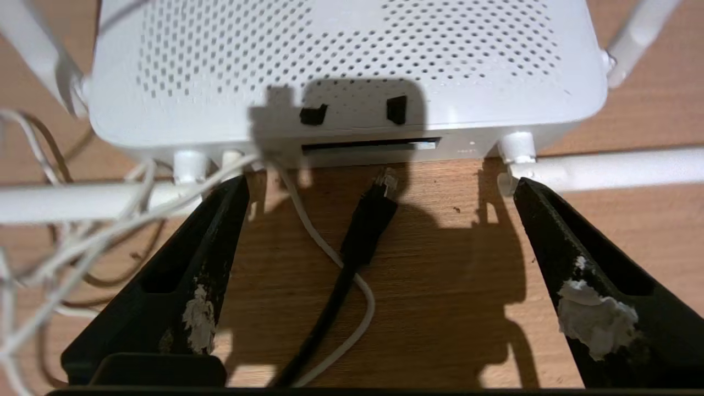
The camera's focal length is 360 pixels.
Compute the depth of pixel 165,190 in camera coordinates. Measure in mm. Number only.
133
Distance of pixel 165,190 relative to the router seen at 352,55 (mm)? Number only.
86
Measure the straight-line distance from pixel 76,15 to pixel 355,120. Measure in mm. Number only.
157
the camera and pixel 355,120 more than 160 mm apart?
No
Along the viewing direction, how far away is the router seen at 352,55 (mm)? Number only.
130
